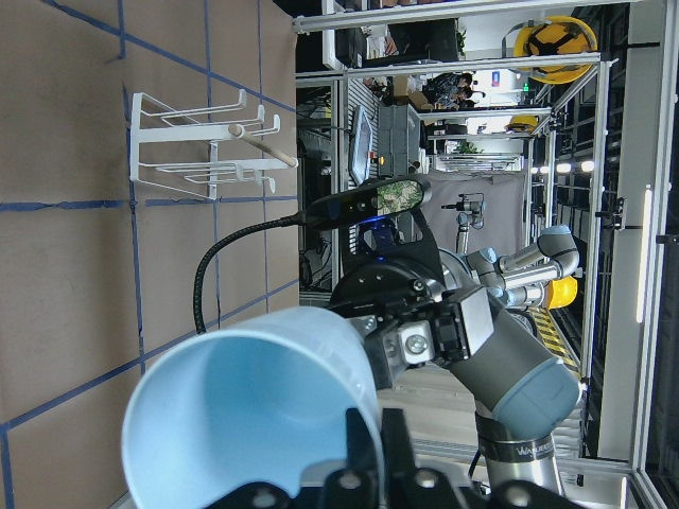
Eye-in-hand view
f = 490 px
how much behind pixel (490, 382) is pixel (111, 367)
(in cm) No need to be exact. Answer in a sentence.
In this image, pixel (111, 367) is behind pixel (490, 382) by roughly 30 cm.

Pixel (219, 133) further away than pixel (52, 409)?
yes

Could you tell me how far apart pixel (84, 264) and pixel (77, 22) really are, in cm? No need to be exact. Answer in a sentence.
The 3D distance between pixel (84, 264) and pixel (77, 22) comes to 31 cm.

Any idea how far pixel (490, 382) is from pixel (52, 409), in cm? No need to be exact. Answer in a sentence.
The segment joining pixel (490, 382) and pixel (52, 409) has a length of 52 cm.

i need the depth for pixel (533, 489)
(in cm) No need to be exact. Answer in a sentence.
The distance from the camera to pixel (533, 489) is 11 cm.

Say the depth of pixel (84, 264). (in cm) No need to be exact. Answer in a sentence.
The camera sees pixel (84, 264) at a depth of 64 cm.

